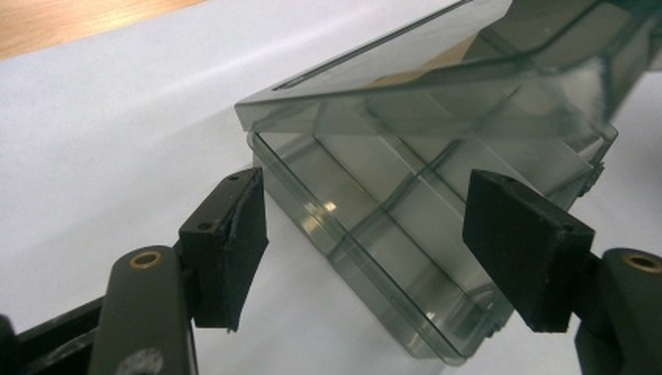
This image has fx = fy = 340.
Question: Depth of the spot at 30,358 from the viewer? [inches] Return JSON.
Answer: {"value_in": 2.3}

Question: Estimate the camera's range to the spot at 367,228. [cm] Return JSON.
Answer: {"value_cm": 18.8}

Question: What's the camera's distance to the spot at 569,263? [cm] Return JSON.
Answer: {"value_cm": 7.1}

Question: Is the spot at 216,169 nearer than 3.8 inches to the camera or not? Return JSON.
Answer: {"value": false}

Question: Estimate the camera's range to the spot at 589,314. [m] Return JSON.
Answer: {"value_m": 0.068}

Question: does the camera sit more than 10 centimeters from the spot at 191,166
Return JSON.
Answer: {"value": true}

